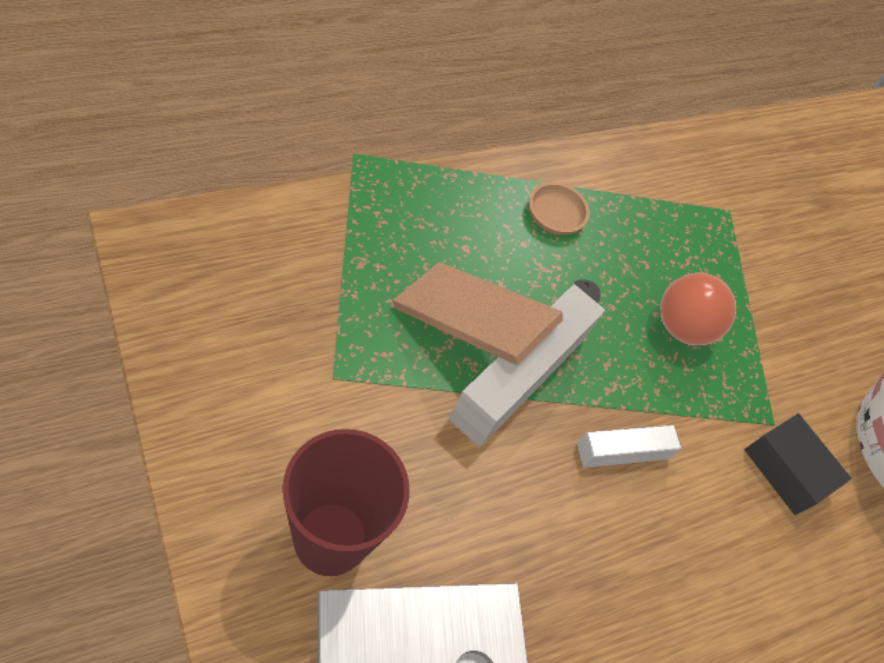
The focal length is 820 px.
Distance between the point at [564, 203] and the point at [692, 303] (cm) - 15 centimetres
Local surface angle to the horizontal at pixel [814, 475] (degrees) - 0°
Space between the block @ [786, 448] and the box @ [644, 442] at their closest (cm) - 6 centimetres
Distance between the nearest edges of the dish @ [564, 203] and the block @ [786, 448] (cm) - 22 centimetres
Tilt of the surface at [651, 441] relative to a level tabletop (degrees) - 0°
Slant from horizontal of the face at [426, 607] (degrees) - 0°
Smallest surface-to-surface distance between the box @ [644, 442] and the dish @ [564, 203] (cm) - 18 centimetres
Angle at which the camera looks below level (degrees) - 58°
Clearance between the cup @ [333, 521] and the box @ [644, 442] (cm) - 16 centimetres
